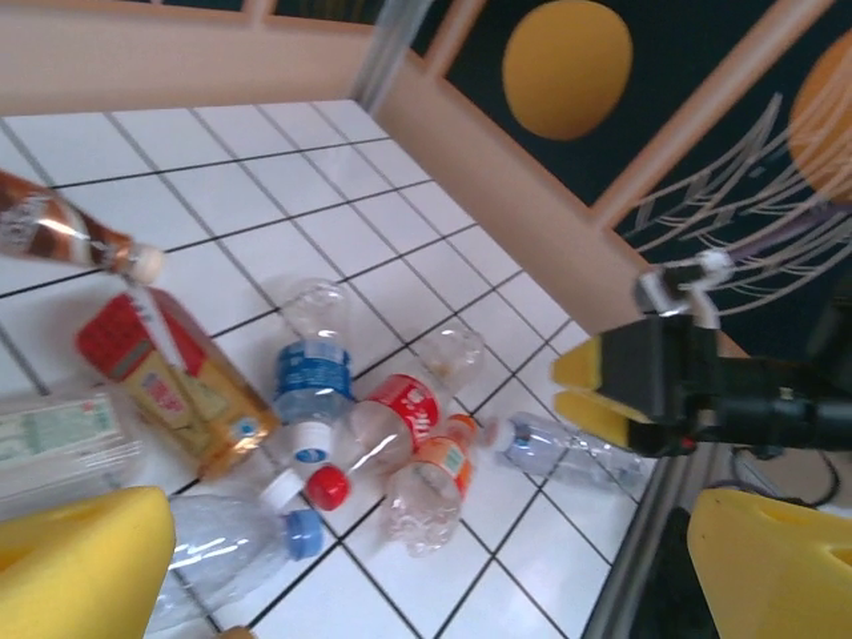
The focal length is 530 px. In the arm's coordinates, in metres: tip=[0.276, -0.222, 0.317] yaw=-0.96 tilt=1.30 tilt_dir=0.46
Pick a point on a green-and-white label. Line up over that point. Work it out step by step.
Green-and-white label: pixel (40, 431)
Spot straight below the gripper: below the picture
Offset right in the picture ≈ -0.118 m
Offset up in the picture ≈ 0.122 m
Picture right, in the arm's axes = (cos(yaw), sin(yaw)) = (cos(-0.96), sin(-0.96)) = (0.574, -0.819)
Picture up, in the arm's axes = (-sin(yaw), cos(yaw)) = (0.819, 0.574)
Move = offset right × picture right + offset up × picture up = -0.118 × (0.574, -0.819) + 0.122 × (0.819, 0.574) = (0.032, 0.167) m
Target = tip + move = (0.276, -0.222) + (0.032, 0.167) = (0.308, -0.055) m
Distance to move = √(0.032² + 0.167²) = 0.170 m
Lined up to begin with (within 0.02 m)? 0.170 ≥ 0.02, so no
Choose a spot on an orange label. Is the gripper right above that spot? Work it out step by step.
Orange label: pixel (442, 451)
Spot straight below the gripper: below the picture
Offset right in the picture ≈ 0.140 m
Offset up in the picture ≈ 0.185 m
Picture right, in the arm's axes = (cos(yaw), sin(yaw)) = (cos(-0.96), sin(-0.96)) = (0.574, -0.819)
Picture up, in the arm's axes = (-sin(yaw), cos(yaw)) = (0.819, 0.574)
Move = offset right × picture right + offset up × picture up = 0.140 × (0.574, -0.819) + 0.185 × (0.819, 0.574) = (0.232, -0.008) m
Target = tip + move = (0.276, -0.222) + (0.232, -0.008) = (0.508, -0.230) m
Distance to move = √(0.232² + (-0.008)²) = 0.232 m
Lined up (within 0.02 m)? 0.232 ≥ 0.02, so no
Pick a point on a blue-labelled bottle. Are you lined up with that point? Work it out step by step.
Blue-labelled bottle: pixel (314, 378)
Spot straight below the gripper: below the picture
Offset right in the picture ≈ 0.029 m
Offset up in the picture ≈ 0.217 m
Picture right, in the arm's axes = (cos(yaw), sin(yaw)) = (cos(-0.96), sin(-0.96)) = (0.574, -0.819)
Picture up, in the arm's axes = (-sin(yaw), cos(yaw)) = (0.819, 0.574)
Move = offset right × picture right + offset up × picture up = 0.029 × (0.574, -0.819) + 0.217 × (0.819, 0.574) = (0.194, 0.101) m
Target = tip + move = (0.276, -0.222) + (0.194, 0.101) = (0.470, -0.121) m
Distance to move = √(0.194² + 0.101²) = 0.219 m
Lined up (within 0.02 m)? 0.219 ≥ 0.02, so no
